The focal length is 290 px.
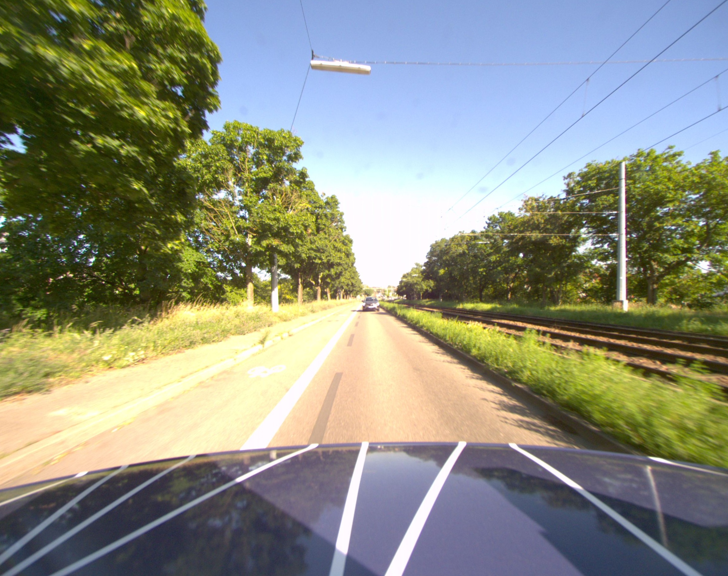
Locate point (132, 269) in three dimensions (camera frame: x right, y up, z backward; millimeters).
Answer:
(-14028, 1090, -17507)

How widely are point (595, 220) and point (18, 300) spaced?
121 feet

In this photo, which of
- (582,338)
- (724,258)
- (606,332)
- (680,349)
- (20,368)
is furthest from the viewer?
(724,258)

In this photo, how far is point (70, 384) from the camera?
16.7 feet

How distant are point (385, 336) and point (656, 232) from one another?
929 inches

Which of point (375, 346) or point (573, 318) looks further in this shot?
point (573, 318)

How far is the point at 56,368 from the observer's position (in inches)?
216

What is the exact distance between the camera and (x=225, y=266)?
18712mm

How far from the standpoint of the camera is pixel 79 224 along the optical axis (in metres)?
8.04

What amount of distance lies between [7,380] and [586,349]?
39.5ft

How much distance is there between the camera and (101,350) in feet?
21.5

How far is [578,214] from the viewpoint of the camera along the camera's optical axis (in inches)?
958

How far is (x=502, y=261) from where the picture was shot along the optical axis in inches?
1716

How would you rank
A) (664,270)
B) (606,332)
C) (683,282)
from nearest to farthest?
1. (606,332)
2. (664,270)
3. (683,282)

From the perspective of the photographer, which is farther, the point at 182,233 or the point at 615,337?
the point at 615,337

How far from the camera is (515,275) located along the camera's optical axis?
48097mm

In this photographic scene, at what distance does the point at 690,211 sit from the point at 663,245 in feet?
21.1

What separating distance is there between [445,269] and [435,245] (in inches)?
321

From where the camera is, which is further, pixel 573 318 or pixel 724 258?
pixel 724 258

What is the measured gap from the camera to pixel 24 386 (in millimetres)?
4136

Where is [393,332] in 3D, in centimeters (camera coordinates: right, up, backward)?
(131, -200, -1265)

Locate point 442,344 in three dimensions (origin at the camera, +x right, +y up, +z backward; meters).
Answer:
(2.40, -1.73, -8.71)

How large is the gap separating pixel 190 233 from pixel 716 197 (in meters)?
31.0
